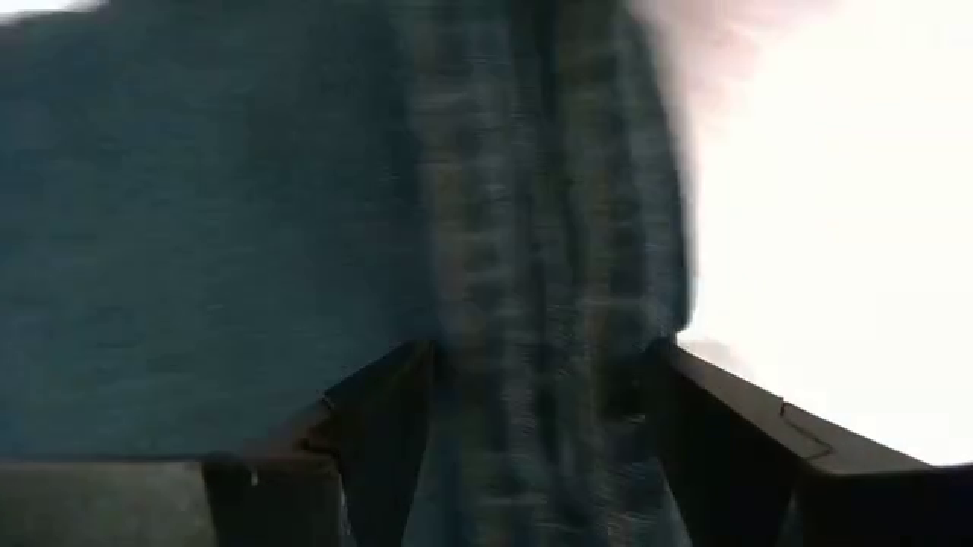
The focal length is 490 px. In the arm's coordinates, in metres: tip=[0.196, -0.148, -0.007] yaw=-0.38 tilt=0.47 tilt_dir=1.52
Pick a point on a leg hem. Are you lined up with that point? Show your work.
Leg hem: pixel (532, 228)
Going straight down, the gripper lands at: (535, 359)
Error right in the picture ≈ -0.001 m
Error up in the picture ≈ 0.029 m
Picture right, in the arm's axes = (cos(yaw), sin(yaw)) = (cos(-0.38), sin(-0.38)) = (0.929, -0.371)
Picture up, in the arm's axes = (-sin(yaw), cos(yaw)) = (0.371, 0.929)
Move = error right × picture right + error up × picture up = -0.001 × (0.929, -0.371) + 0.029 × (0.371, 0.929) = (0.010, 0.027) m
Target = tip + move = (0.196, -0.148) + (0.010, 0.027) = (0.206, -0.121) m
Distance to move = √(0.010² + 0.027²) = 0.029 m
Lined up (within 0.02 m)? 0.029 ≥ 0.02, so no
